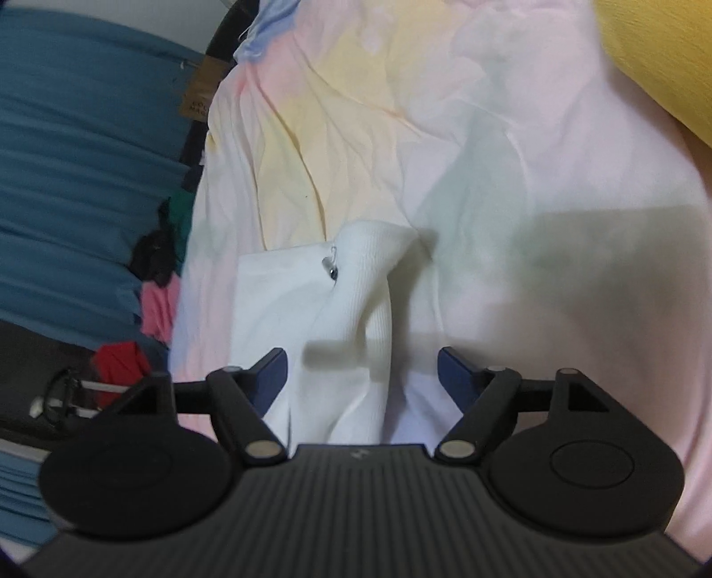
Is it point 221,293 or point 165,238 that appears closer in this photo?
point 221,293

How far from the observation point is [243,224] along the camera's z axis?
43.1cm

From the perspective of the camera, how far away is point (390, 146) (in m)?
0.26

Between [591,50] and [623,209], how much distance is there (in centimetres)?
10.7

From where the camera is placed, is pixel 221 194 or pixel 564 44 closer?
pixel 564 44

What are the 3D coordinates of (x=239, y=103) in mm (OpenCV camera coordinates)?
(-228, -325, 522)

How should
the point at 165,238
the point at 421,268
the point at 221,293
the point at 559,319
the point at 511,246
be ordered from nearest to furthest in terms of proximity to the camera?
1. the point at 559,319
2. the point at 511,246
3. the point at 421,268
4. the point at 221,293
5. the point at 165,238

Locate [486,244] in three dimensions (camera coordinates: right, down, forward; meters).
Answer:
(0.070, -0.020, 0.178)

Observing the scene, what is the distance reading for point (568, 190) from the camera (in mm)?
144

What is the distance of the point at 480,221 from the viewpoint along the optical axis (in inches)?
7.27

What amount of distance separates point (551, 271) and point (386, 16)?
32.1 cm

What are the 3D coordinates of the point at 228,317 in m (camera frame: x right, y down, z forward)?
(-0.178, 0.051, 0.413)

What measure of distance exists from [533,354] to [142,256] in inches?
63.13

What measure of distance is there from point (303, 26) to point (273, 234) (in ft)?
1.30

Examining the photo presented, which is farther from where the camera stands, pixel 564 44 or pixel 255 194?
pixel 255 194

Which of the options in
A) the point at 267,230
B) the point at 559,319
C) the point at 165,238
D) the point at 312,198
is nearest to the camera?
the point at 559,319

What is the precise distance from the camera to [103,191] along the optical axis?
1.24 metres

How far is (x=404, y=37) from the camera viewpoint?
0.26 m

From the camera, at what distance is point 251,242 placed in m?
0.40

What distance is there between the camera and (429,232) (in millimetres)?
212

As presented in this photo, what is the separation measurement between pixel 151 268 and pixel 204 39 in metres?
1.31

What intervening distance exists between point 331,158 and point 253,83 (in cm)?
34.9

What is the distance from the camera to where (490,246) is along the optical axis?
0.18m
